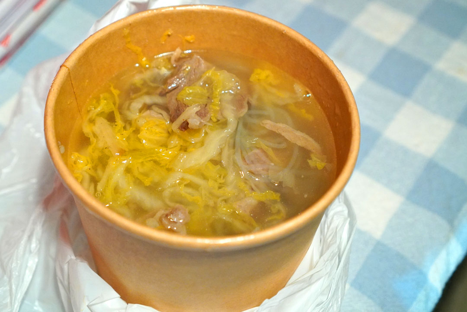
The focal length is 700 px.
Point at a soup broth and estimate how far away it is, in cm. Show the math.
Location: (204, 144)
Opposite edges: (71, 141), (333, 148)
Apparent span = √((333 − 71)² + (148 − 141)²) = 262 px
Real span ≈ 10.6 cm
Distance from the camera = focal length × real span / apparent span = 700 × 10.6 / 262 = 28.3 cm
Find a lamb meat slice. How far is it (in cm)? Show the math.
Location: (181, 81)
Opposite edges: (174, 121), (194, 55)
Apparent span = √((194 − 174)² + (121 − 55)²) = 69 px
Real span ≈ 3.0 cm
Distance from the camera = focal length × real span / apparent span = 700 × 3.0 / 69 = 30.4 cm
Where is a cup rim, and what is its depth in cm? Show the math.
Location: (203, 241)
Opposite edges: (46, 138), (354, 164)
Apparent span = √((354 − 46)² + (164 − 138)²) = 309 px
Real span ≈ 10.6 cm
Distance from the camera = focal length × real span / apparent span = 700 × 10.6 / 309 = 24.0 cm
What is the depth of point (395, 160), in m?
0.366
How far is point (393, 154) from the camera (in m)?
0.369
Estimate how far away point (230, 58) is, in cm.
31.7
